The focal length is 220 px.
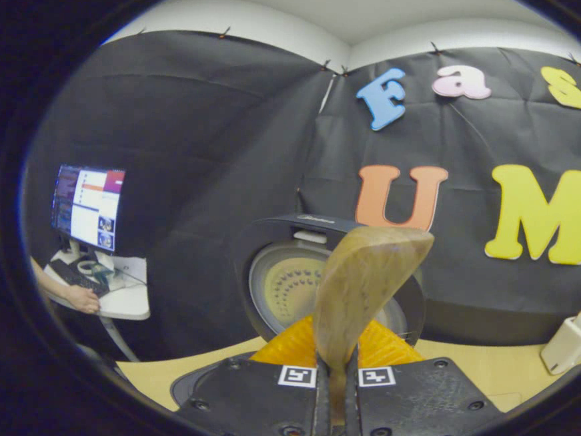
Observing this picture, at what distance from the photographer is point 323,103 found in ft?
3.447

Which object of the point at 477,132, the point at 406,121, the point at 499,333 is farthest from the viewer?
the point at 406,121

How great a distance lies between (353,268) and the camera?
0.075m

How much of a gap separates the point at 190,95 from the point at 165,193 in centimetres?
55.2

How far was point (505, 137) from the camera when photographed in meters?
0.388

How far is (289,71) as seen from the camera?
93.7 centimetres

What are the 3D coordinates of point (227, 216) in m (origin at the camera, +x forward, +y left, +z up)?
(0.901, 0.268, 0.010)

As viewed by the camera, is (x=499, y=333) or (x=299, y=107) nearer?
(x=499, y=333)

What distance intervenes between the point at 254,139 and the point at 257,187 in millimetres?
254

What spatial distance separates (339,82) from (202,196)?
40.62 inches

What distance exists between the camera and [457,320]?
17.36 inches

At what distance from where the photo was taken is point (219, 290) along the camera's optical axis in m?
0.928

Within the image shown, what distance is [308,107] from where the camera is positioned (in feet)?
3.297

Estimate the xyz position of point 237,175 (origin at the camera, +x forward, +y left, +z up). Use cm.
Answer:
(90.4, 23.1, 20.5)

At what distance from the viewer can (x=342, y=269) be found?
0.075 metres

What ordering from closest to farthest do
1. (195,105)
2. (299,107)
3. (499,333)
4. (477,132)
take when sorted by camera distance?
(499,333) < (477,132) < (195,105) < (299,107)

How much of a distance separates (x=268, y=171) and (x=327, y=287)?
900 millimetres

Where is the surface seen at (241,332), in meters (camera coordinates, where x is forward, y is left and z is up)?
(0.951, 0.279, -0.636)

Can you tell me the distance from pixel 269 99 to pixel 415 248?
1.097 metres

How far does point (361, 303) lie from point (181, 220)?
3.153 feet

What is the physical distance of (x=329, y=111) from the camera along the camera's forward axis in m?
1.006

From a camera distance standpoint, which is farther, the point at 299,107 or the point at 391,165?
the point at 299,107
